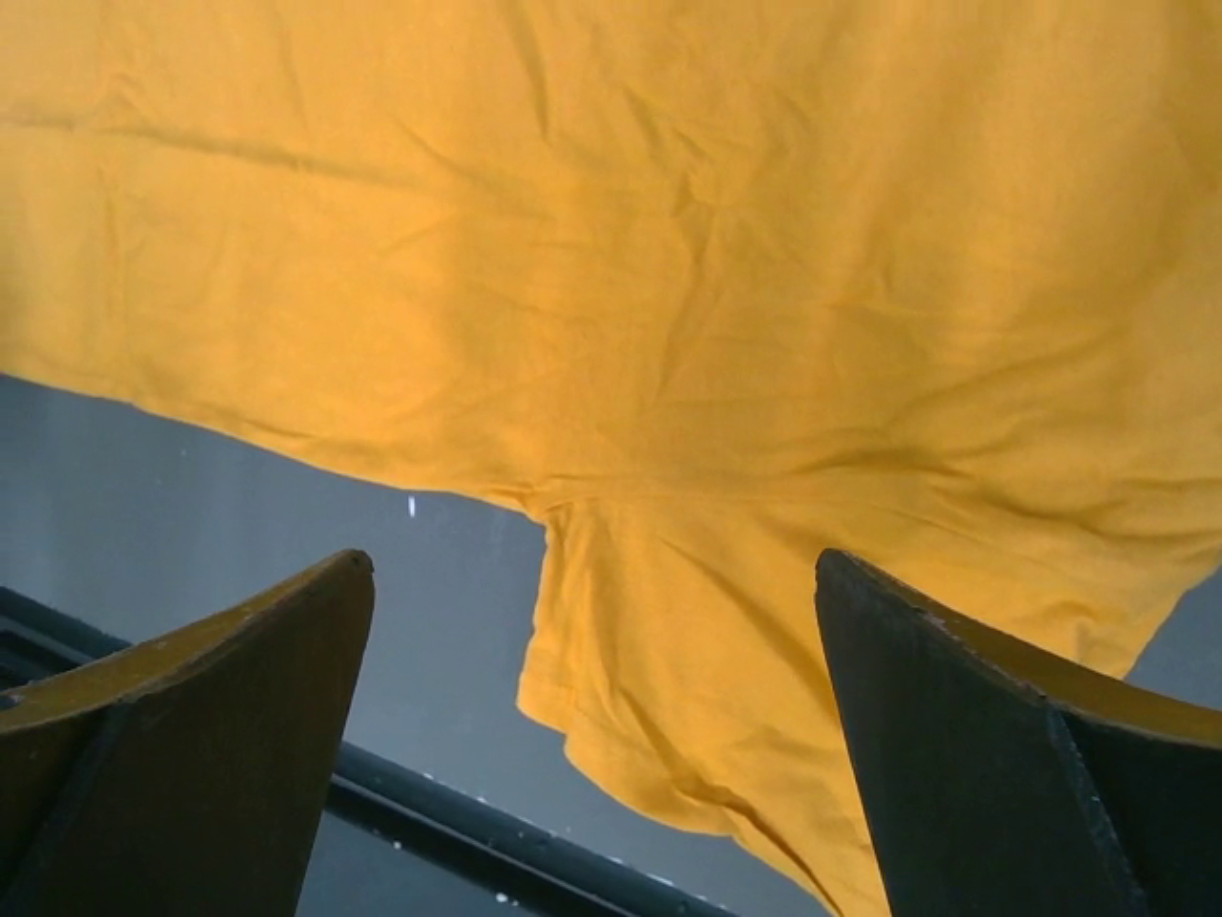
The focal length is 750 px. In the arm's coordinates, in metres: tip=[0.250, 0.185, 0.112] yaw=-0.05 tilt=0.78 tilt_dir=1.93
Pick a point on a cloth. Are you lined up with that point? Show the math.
Cloth: at (722, 287)
Going straight down, the gripper lands at: (708, 479)
Error right in the picture ≈ 0.003 m
Error up in the picture ≈ 0.059 m
Picture right, in the arm's axes = (cos(yaw), sin(yaw)) = (cos(-0.05), sin(-0.05)) = (0.999, -0.050)
Picture up, in the arm's axes = (-sin(yaw), cos(yaw)) = (0.050, 0.999)
Move = error right * picture right + error up * picture up = 0.003 * (0.999, -0.050) + 0.059 * (0.050, 0.999) = (0.006, 0.059) m
Target = tip + move = (0.250, 0.185) + (0.006, 0.059) = (0.256, 0.244) m
Distance to move = sqrt(0.006^2 + 0.059^2) = 0.059 m
Lined up (within 0.02 m)? 0.059 >= 0.02, so no
